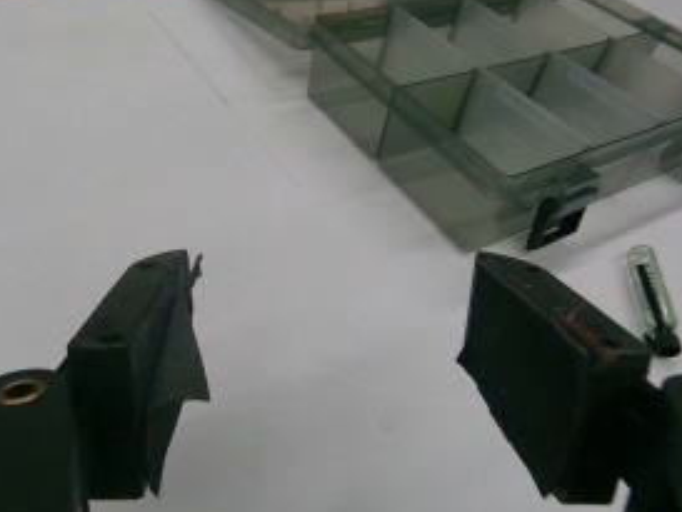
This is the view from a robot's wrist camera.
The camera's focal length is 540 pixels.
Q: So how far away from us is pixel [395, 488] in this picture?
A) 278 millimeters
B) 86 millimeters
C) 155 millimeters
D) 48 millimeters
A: C
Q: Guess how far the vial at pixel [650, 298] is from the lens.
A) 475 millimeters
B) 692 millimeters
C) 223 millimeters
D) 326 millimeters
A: C
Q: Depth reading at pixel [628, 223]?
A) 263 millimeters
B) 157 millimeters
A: A
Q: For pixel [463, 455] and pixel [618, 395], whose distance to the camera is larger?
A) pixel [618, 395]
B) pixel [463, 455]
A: B
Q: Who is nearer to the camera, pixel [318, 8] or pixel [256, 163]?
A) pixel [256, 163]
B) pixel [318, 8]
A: A
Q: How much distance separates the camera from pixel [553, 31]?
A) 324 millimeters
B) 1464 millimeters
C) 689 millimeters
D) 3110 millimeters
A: A
